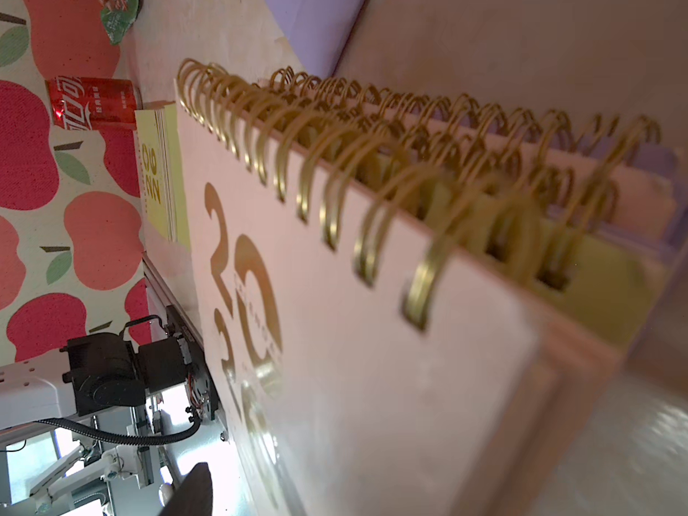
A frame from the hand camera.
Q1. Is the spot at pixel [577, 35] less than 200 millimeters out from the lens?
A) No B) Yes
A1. B)

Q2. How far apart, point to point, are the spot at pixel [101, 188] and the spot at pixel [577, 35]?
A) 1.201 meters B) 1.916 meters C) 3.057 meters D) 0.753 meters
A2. D)

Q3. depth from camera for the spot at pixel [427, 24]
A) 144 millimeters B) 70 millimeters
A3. A)

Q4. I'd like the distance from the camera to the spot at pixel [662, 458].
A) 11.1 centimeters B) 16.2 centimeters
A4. A)

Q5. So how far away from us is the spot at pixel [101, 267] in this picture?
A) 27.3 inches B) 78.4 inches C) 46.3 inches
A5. A)

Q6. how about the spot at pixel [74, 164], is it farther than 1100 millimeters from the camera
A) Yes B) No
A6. B)

